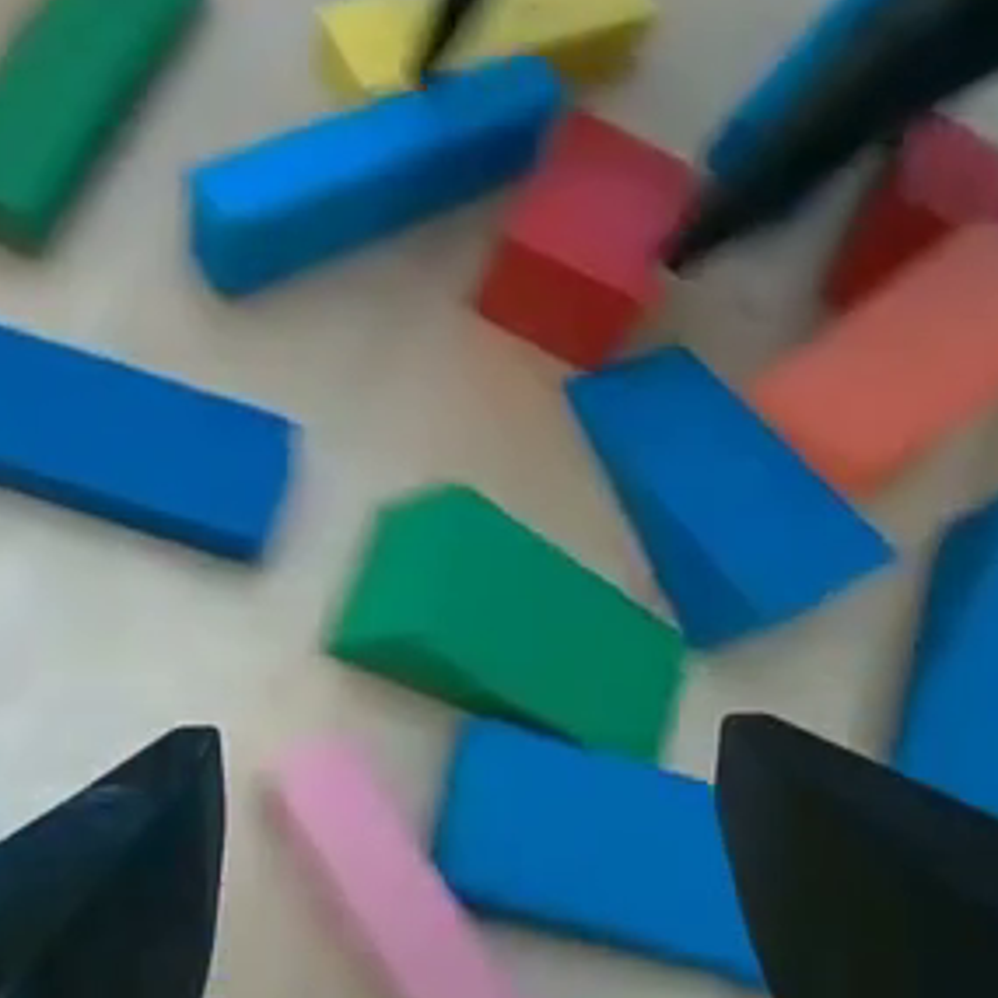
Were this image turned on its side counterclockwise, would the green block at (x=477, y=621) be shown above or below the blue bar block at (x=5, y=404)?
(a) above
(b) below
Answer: (a)
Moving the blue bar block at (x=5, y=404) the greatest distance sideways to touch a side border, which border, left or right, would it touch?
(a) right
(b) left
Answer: (a)
